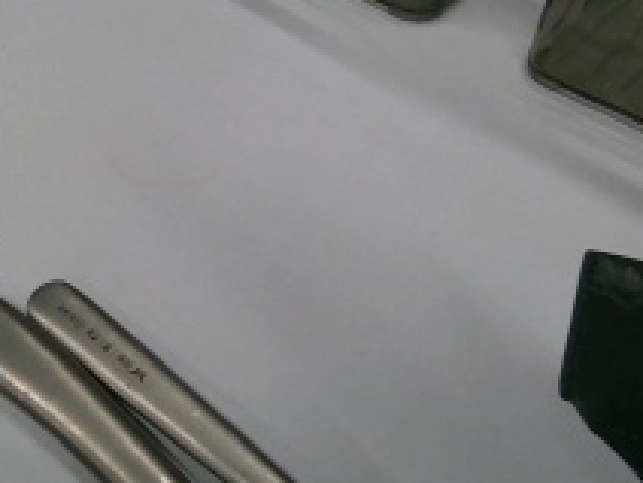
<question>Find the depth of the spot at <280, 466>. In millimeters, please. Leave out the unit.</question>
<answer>133</answer>
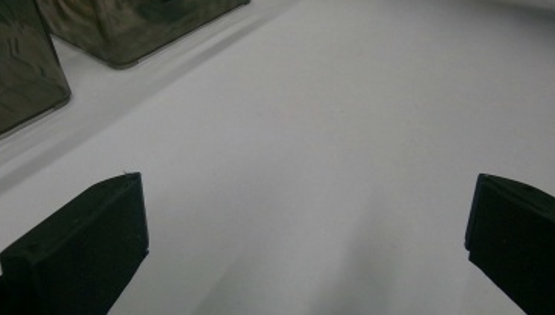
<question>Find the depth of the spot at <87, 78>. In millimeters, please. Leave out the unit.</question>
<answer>202</answer>
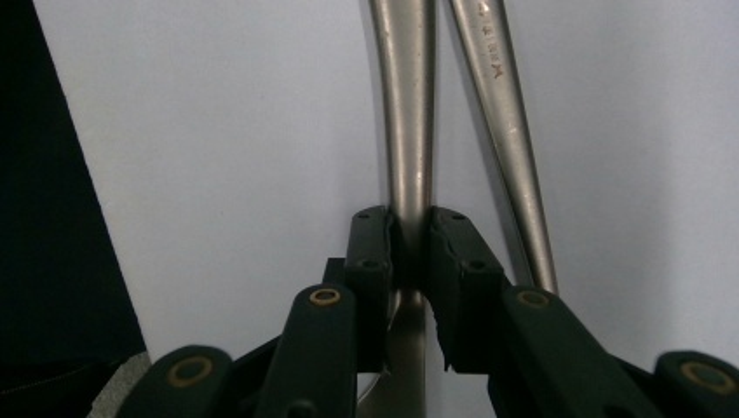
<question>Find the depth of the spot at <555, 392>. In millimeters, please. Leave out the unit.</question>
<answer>49</answer>
